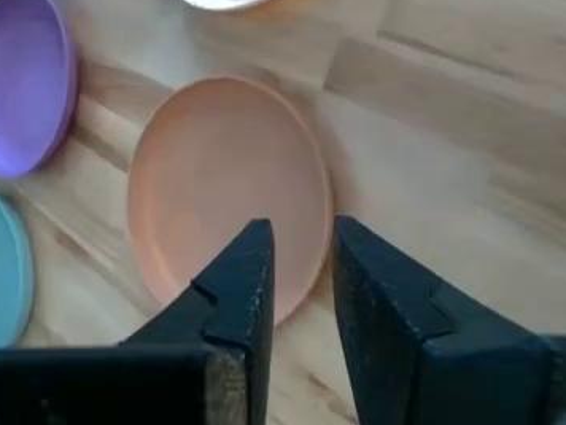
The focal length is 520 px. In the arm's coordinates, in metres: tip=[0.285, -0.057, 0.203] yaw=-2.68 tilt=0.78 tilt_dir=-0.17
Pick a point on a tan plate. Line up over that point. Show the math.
Tan plate: pixel (229, 166)
Spot straight below the gripper: (520, 208)
Gap right in the picture ≈ -0.197 m
Gap up in the picture ≈ 0.028 m
Picture right, in the arm's axes = (cos(yaw), sin(yaw)) = (cos(-2.68), sin(-2.68)) = (-0.895, -0.445)
Picture up, in the arm's axes = (-sin(yaw), cos(yaw)) = (0.445, -0.895)
Move = gap right · picture right + gap up · picture up = -0.197 · (-0.895, -0.445) + 0.028 · (0.445, -0.895) = (0.189, 0.063) m
Goal = tip + move = (0.285, -0.057) + (0.189, 0.063) = (0.474, 0.006) m
Length of the move = √(0.189² + 0.063²) = 0.199 m
Lined up before moving (within 0.02 m)? 0.199 ≥ 0.02, so no
